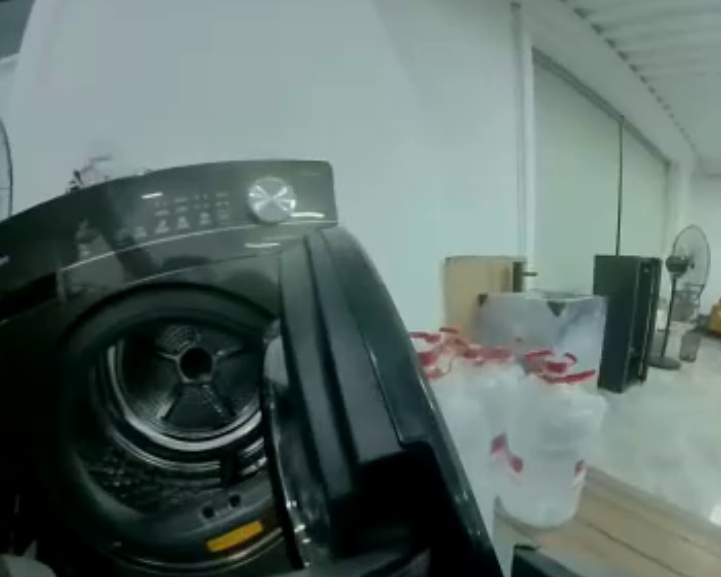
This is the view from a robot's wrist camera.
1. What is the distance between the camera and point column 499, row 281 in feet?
5.6
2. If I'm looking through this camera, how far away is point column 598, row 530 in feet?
1.8
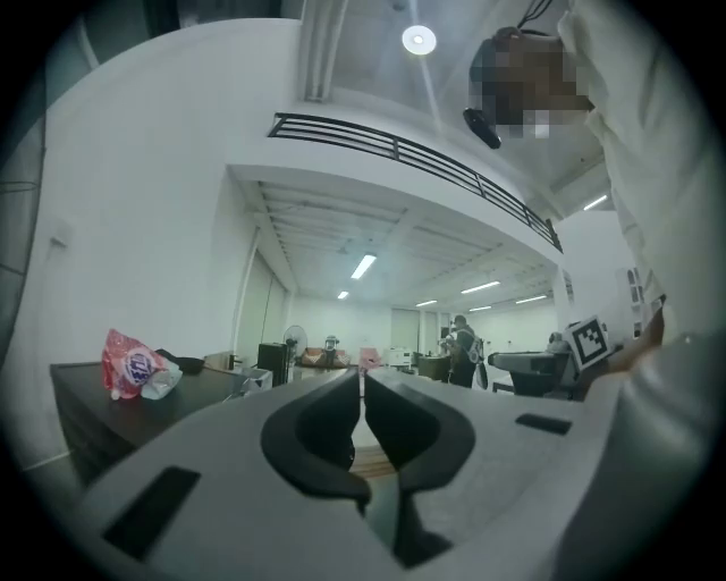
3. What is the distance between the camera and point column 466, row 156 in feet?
7.8
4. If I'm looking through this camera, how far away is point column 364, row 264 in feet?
10.1
